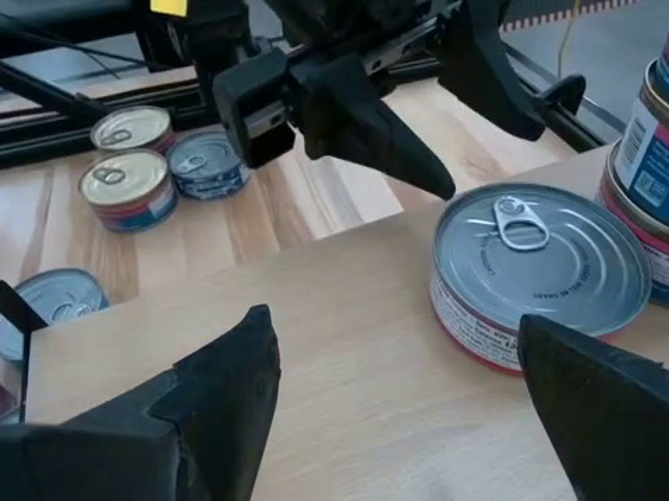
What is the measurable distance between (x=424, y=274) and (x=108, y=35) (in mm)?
777

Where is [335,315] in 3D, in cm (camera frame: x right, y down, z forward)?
(0.1, 2.9, 20.2)

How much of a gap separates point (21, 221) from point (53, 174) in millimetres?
78

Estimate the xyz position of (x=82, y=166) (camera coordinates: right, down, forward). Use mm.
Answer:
(-295, -99, 547)

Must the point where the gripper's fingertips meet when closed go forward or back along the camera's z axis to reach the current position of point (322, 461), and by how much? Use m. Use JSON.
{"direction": "forward", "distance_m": 0.047}

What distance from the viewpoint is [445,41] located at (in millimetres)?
240

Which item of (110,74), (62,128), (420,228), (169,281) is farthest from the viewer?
(110,74)

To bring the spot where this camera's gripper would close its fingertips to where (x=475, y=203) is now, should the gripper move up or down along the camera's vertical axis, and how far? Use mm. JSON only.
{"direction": "up", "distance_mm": 40}

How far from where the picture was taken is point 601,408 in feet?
0.234

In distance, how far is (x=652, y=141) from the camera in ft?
0.535

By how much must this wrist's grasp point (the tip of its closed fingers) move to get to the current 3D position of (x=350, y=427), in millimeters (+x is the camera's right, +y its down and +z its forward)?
(-11, 46, 55)

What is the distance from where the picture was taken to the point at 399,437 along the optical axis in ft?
0.521

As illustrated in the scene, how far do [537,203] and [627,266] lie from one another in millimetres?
46

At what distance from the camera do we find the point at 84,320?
8.37 inches

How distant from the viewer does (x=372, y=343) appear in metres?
0.190

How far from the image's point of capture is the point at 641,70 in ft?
7.409

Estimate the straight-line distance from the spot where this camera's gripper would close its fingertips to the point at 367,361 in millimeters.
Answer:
80

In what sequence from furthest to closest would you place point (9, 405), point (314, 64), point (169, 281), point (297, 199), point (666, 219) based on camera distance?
point (297, 199) > point (169, 281) > point (9, 405) > point (314, 64) > point (666, 219)

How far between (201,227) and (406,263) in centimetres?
30.1

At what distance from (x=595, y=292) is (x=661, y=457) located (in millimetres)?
124

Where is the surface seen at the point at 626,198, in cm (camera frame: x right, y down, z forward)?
(12.3, -2.2, 18.2)

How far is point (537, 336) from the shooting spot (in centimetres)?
9.2

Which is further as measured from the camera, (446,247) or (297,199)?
(297,199)

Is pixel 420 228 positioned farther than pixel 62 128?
No

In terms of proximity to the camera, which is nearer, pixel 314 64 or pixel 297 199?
pixel 314 64

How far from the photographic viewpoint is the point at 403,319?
0.198 m

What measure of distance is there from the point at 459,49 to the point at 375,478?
0.677 feet
